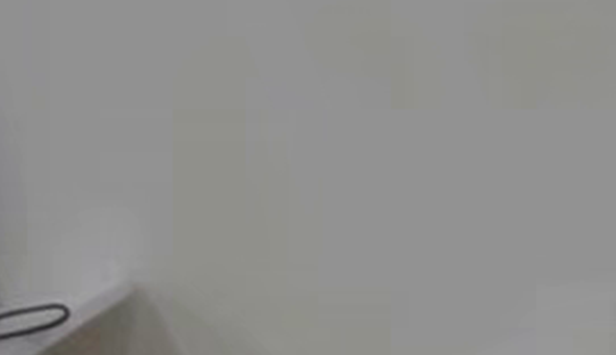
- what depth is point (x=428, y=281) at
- Maybe 0.699 m.
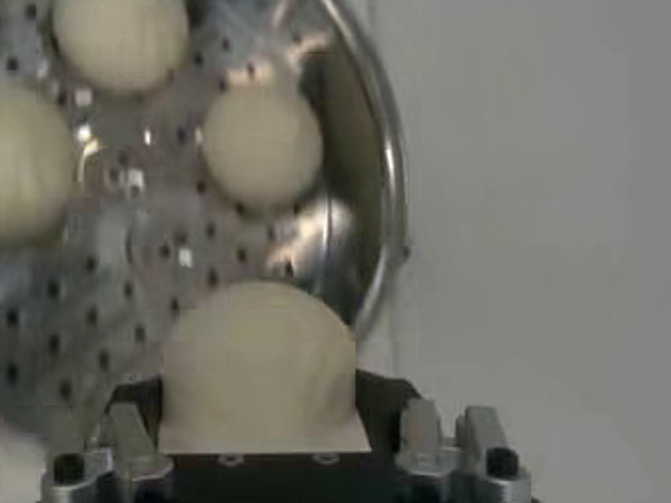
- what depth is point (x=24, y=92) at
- Maybe 0.310 m.
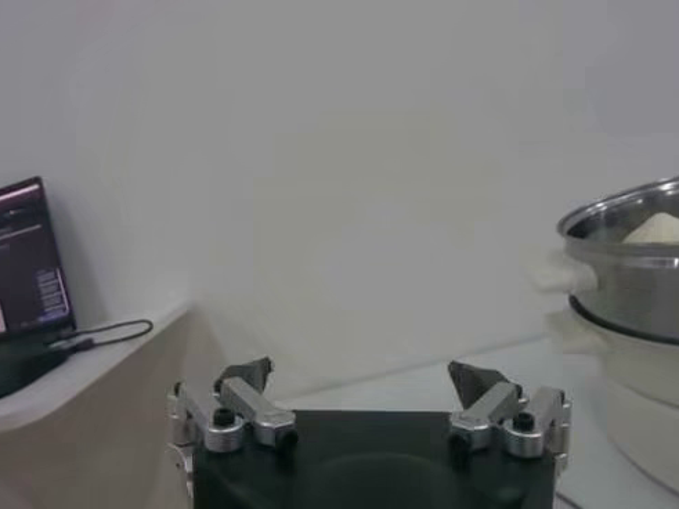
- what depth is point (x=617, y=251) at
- Maybe 0.341 m.
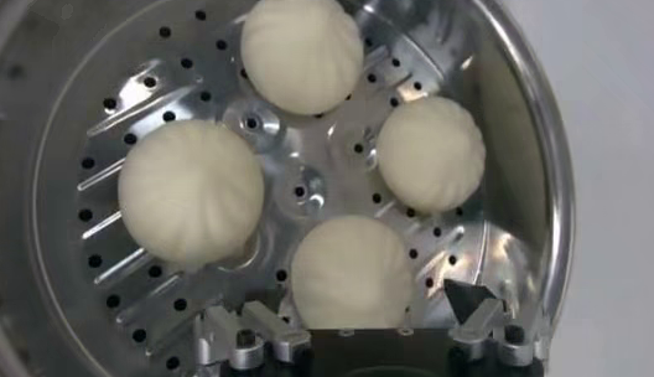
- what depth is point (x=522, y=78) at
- Maybe 0.248 m.
